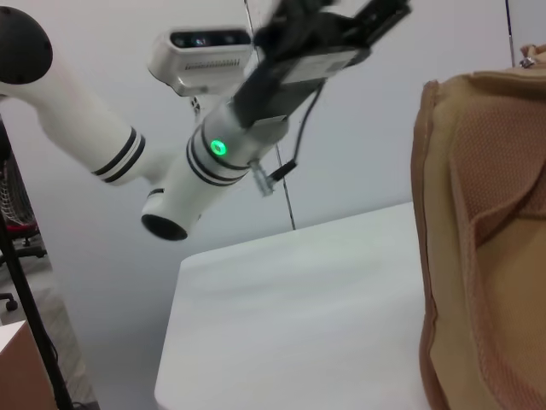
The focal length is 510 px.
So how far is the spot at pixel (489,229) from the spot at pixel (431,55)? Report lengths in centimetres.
56.0 centimetres
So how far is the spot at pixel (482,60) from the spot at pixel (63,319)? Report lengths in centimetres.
237.7 centimetres
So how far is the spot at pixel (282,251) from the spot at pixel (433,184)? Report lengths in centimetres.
42.6 centimetres
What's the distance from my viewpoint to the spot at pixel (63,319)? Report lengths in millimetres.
2581 millimetres
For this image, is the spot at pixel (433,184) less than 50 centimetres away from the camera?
Yep
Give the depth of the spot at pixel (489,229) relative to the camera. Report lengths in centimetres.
31.7 centimetres
